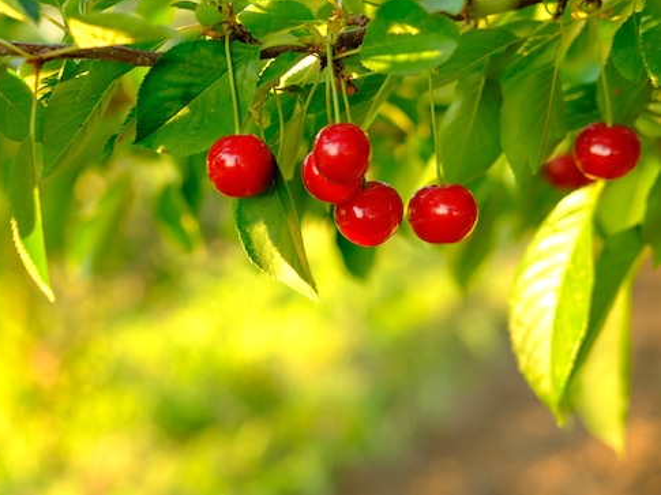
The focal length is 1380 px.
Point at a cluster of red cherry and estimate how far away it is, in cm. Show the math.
Pixel: (346, 188)
Endpoints: (210, 150), (474, 224)
Size in the image = sqrt((474 - 210)^2 + (224 - 150)^2) = 274 px
True size: about 7.6 cm
Depth = focal length * true size / size in the image = 1380 * 7.6 / 274 = 38.3 cm
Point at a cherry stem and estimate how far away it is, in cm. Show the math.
Pixel: (434, 128)
Endpoints: (429, 71), (440, 186)
Size in the image = sqrt((440 - 429)^2 + (186 - 71)^2) = 116 px
True size: about 3.2 cm
Depth = focal length * true size / size in the image = 1380 * 3.2 / 116 = 38.1 cm
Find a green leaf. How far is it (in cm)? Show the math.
Pixel: (554, 296)
Endpoints: (540, 397), (573, 192)
Size in the image = sqrt((573 - 540)^2 + (397 - 192)^2) = 208 px
True size: about 7.3 cm
Depth = focal length * true size / size in the image = 1380 * 7.3 / 208 = 48.4 cm
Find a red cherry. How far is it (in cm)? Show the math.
Pixel: (442, 213)
Endpoints: (408, 216), (476, 212)
Size in the image = sqrt((476 - 408)^2 + (216 - 212)^2) = 68 px
True size: about 2.0 cm
Depth = focal length * true size / size in the image = 1380 * 2.0 / 68 = 40.6 cm
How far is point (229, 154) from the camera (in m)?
0.368
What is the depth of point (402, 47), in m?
0.344
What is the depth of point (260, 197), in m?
0.378
